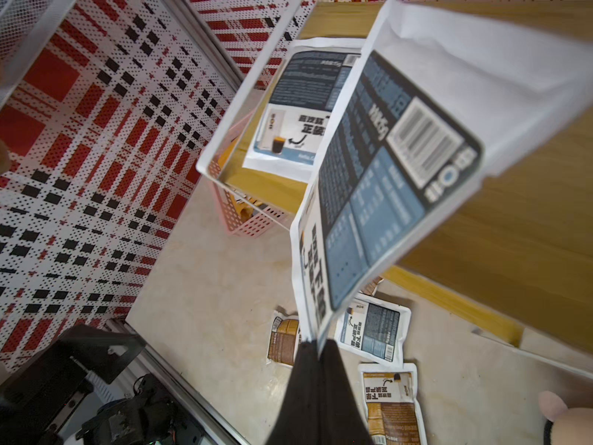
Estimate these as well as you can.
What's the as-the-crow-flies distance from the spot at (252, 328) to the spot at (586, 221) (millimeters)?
About 533 mm.
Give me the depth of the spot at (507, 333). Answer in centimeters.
Maybe 24.3 cm.
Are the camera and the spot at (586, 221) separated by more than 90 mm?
Yes.
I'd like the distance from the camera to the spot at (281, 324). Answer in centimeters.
Somewhere near 49.3 cm.
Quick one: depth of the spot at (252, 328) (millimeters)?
542 mm.
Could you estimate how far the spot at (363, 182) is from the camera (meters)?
0.083 m, roughly.
